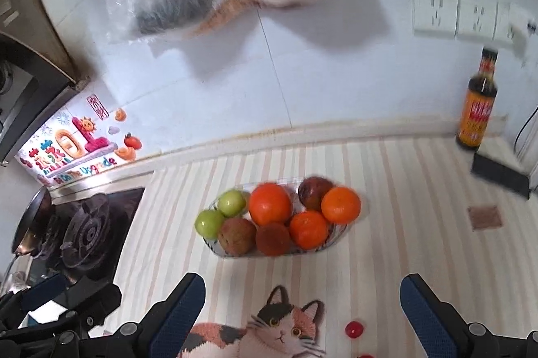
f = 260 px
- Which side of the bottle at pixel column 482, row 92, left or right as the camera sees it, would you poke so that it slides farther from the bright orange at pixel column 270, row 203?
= left
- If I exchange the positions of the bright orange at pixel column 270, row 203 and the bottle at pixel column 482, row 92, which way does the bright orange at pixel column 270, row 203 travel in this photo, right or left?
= right
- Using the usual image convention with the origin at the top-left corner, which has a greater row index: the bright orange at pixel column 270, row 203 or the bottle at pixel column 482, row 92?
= the bright orange
